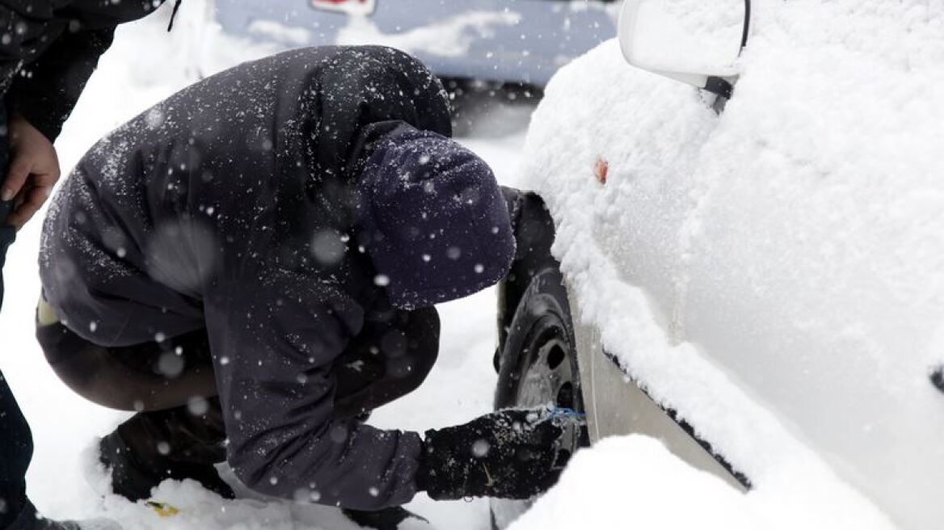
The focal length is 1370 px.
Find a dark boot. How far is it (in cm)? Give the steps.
Location: (165, 452)
Edges: (101, 460), (222, 444)
Span in pixels = √((222 - 101)² + (460 - 444)²) = 122 px
True span ≈ 23.9 cm
Depth = focal length × true span / span in pixels = 1370 × 23.9 / 122 = 268.4 cm
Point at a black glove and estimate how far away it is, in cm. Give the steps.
Location: (492, 456)
Edges: (416, 473), (558, 445)
Span in pixels = √((558 - 416)² + (473 - 445)²) = 145 px
True span ≈ 23.8 cm
Depth = focal length × true span / span in pixels = 1370 × 23.8 / 145 = 224.9 cm
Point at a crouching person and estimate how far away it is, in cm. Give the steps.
Location: (282, 285)
Edges: (108, 138), (535, 492)
Span in pixels = √((535 - 108)² + (492 - 138)²) = 555 px
True span ≈ 89.0 cm
Depth = focal length × true span / span in pixels = 1370 × 89.0 / 555 = 219.7 cm
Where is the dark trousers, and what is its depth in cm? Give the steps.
Location: (192, 384)
Edges: (71, 388), (431, 368)
Span in pixels = √((431 - 71)² + (388 - 368)²) = 361 px
True span ≈ 67.9 cm
Depth = focal length × true span / span in pixels = 1370 × 67.9 / 361 = 257.7 cm
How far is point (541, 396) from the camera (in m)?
2.378
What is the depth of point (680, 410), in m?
1.821
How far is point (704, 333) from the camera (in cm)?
184.5
